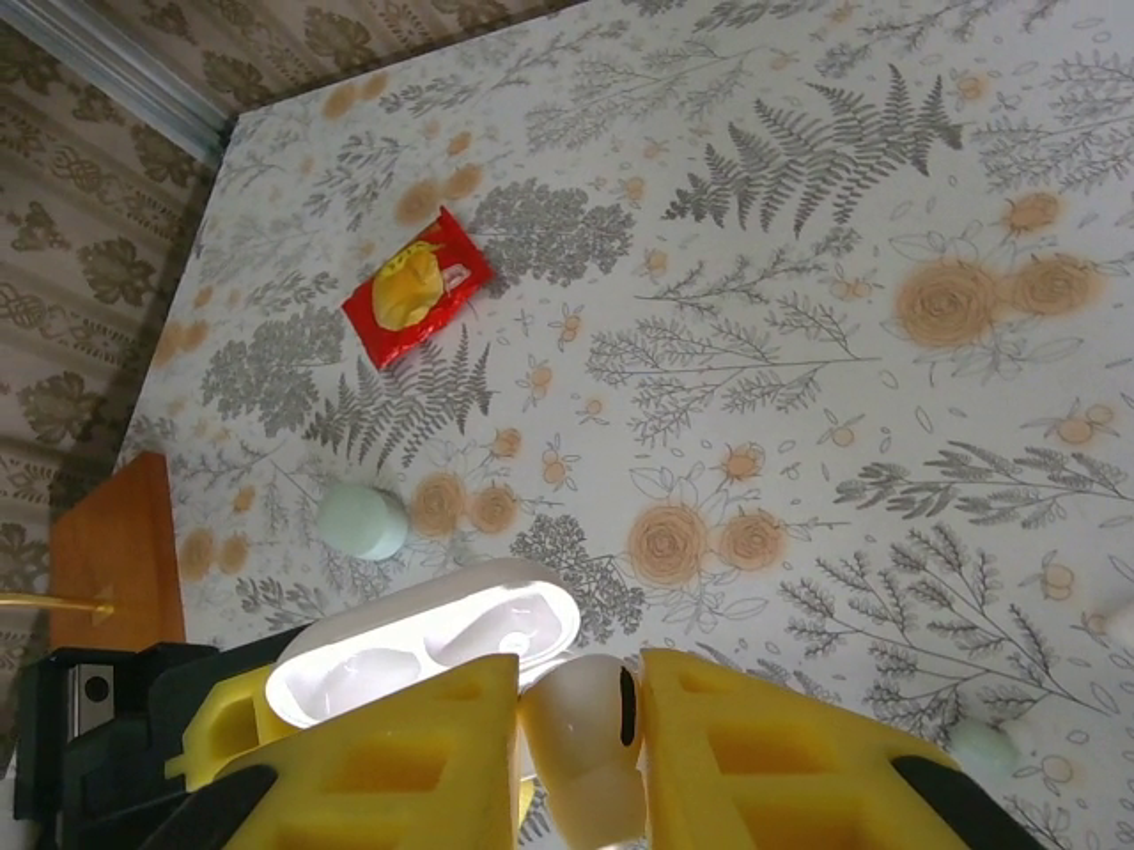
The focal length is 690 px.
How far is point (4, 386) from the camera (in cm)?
58.7
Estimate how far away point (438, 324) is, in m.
0.455
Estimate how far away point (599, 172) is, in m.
0.445
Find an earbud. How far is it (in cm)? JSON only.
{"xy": [580, 721], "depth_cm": 8.7}
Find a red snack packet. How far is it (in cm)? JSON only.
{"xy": [463, 266], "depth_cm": 45.3}
